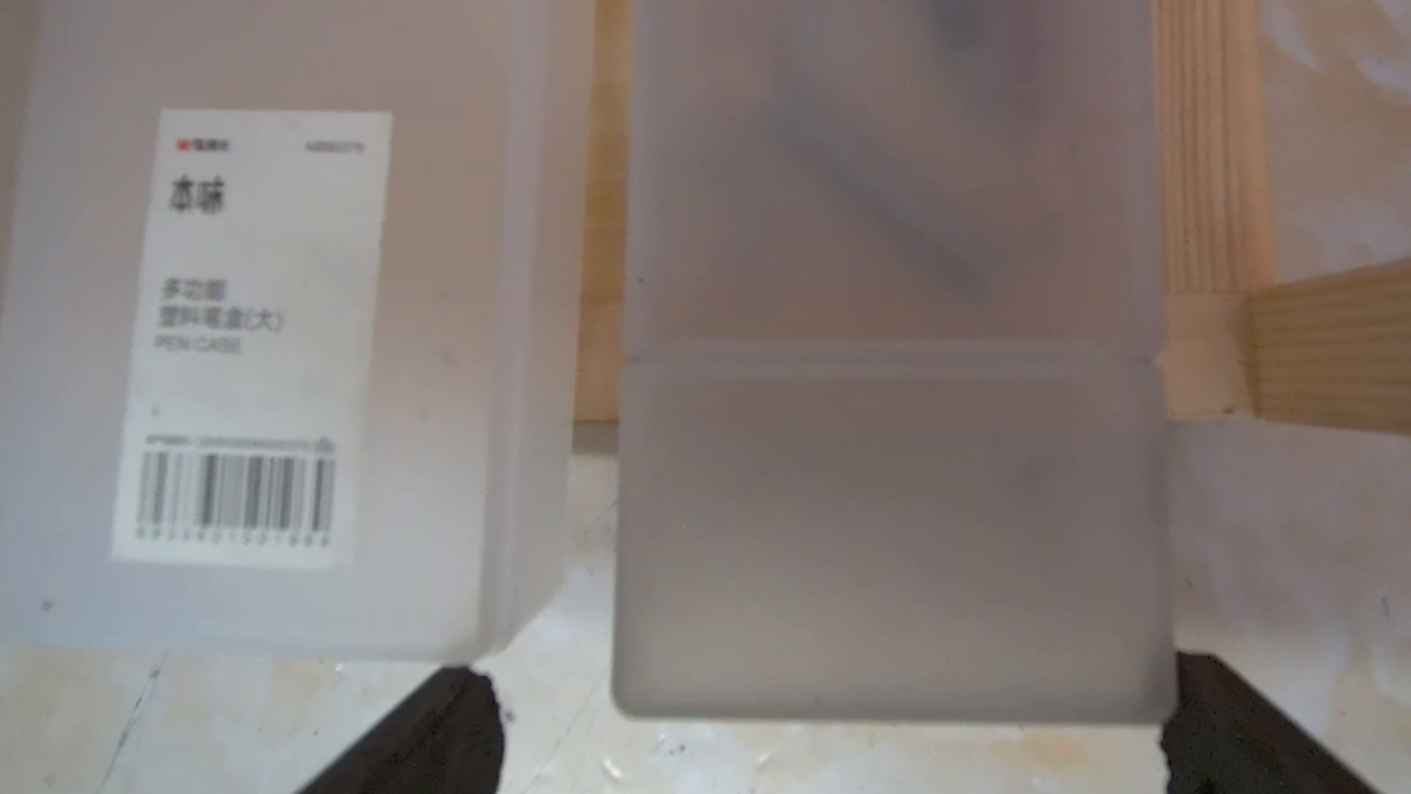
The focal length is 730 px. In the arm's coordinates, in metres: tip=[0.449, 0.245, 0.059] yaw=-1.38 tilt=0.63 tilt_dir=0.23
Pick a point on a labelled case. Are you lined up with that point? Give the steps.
Labelled case: pixel (279, 229)
Going straight down, the gripper lands at: (820, 721)
Offset right in the picture ≈ -0.077 m
Offset up in the picture ≈ 0.061 m
Picture right, in the arm's axes = (cos(yaw), sin(yaw)) = (cos(-1.38), sin(-1.38)) = (0.190, -0.982)
Picture up, in the arm's axes = (-sin(yaw), cos(yaw)) = (0.982, 0.190)
Move = offset right · picture right + offset up · picture up = -0.077 · (0.190, -0.982) + 0.061 · (0.982, 0.190) = (0.045, 0.087) m
Target = tip + move = (0.449, 0.245) + (0.045, 0.087) = (0.494, 0.332) m
Distance to move = √(0.045² + 0.087²) = 0.098 m
Lined up (within 0.02 m)? 0.098 ≥ 0.02, so no
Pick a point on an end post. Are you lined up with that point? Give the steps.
End post: pixel (1201, 4)
Going straight down, the gripper lands at: (820, 721)
Offset right in the picture ≈ 0.069 m
Offset up in the picture ≈ 0.108 m
Picture right, in the arm's axes = (cos(yaw), sin(yaw)) = (cos(-1.38), sin(-1.38)) = (0.190, -0.982)
Picture up, in the arm's axes = (-sin(yaw), cos(yaw)) = (0.982, 0.190)
Move = offset right · picture right + offset up · picture up = 0.069 · (0.190, -0.982) + 0.108 · (0.982, 0.190) = (0.119, -0.047) m
Target = tip + move = (0.449, 0.245) + (0.119, -0.047) = (0.568, 0.198) m
Distance to move = √(0.119² + (-0.047)²) = 0.128 m
Lined up (within 0.02 m)? 0.128 ≥ 0.02, so no
